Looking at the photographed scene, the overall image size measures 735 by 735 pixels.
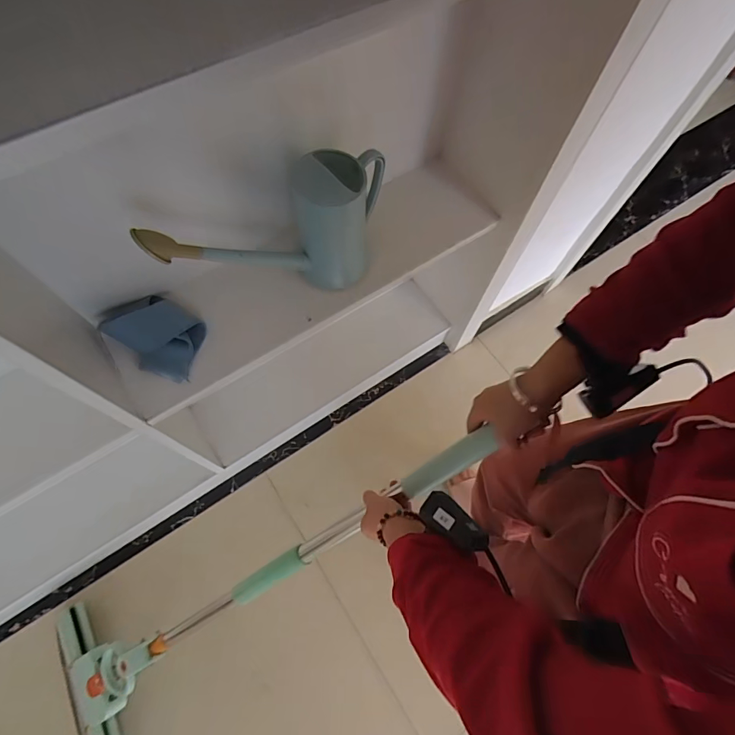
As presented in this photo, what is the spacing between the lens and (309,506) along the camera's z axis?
4.165 ft

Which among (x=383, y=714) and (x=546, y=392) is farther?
(x=383, y=714)

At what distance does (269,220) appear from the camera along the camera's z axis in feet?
2.634

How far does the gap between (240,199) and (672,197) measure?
6.119 ft

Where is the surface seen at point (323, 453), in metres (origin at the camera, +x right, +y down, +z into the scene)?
(-0.135, 0.261, 1.308)

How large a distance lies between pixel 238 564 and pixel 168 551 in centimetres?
18.7

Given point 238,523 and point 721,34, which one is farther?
point 238,523

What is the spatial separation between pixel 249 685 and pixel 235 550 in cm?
31.0

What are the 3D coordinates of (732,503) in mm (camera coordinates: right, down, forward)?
(169, 63, 199)

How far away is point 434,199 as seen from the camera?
921 millimetres

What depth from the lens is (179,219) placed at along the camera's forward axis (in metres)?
0.679

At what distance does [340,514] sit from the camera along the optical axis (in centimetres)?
127.6

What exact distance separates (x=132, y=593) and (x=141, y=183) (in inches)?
39.27

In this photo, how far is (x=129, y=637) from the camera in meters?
1.032

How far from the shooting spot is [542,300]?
60.75 inches

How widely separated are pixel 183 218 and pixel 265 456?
0.782 meters

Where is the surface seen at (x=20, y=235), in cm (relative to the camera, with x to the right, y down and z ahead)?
(-47.0, -17.8, 58.2)

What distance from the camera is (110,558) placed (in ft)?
3.800

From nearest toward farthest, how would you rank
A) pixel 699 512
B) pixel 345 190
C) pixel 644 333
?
pixel 699 512 < pixel 644 333 < pixel 345 190

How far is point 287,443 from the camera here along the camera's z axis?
1301 mm

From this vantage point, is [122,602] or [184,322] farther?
[122,602]

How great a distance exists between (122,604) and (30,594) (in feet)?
0.858

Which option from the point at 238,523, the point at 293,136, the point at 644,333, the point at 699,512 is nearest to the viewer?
the point at 699,512
